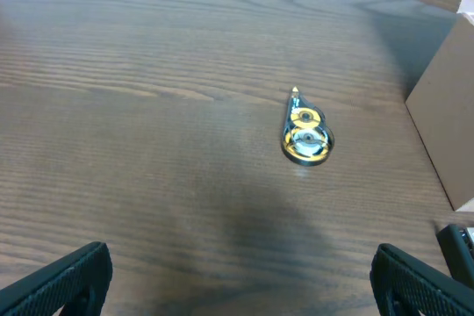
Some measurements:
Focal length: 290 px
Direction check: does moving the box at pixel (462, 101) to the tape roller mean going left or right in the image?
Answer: left
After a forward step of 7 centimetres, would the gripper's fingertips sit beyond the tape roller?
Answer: no
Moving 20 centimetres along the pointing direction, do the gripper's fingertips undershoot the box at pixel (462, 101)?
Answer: no
